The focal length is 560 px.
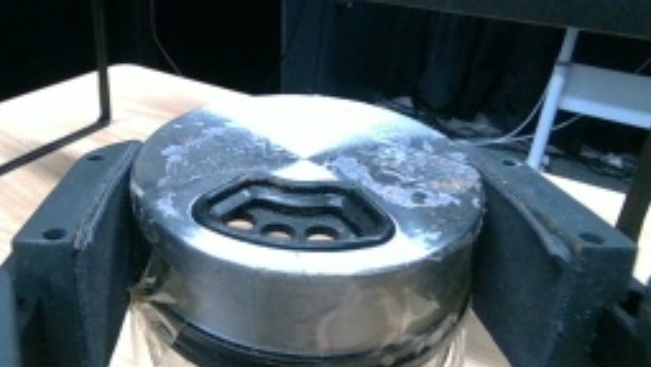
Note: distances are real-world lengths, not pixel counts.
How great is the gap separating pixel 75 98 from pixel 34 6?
903mm

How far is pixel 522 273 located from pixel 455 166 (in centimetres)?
2.0

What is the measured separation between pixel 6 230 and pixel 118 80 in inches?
13.09

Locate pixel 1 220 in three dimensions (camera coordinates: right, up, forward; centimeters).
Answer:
(-24.1, -2.9, 38.6)

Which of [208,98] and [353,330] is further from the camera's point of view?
[208,98]

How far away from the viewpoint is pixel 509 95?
207.8 centimetres

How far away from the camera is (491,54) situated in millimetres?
2039

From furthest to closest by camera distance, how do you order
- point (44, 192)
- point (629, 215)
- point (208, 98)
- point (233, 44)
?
point (233, 44)
point (208, 98)
point (44, 192)
point (629, 215)

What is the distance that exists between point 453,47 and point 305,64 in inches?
27.20

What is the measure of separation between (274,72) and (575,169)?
1106mm

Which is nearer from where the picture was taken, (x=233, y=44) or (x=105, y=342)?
(x=105, y=342)

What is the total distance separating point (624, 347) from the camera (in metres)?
0.071

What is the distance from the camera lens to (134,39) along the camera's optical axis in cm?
156.6

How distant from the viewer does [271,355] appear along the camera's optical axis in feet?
0.237

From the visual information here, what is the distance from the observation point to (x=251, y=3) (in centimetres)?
153.5

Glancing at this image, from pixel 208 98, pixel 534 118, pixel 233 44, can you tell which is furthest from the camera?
pixel 534 118

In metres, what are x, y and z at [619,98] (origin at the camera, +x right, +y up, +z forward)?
(0.835, 0.251, 1.708)

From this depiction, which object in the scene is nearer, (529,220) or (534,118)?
(529,220)

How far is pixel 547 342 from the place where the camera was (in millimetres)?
77

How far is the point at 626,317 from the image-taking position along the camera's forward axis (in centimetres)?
7.3

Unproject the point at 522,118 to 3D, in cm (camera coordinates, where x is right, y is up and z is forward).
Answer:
(68.6, 23.5, 206.5)

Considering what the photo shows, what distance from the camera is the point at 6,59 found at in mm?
1275

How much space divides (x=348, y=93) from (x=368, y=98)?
22.5 cm
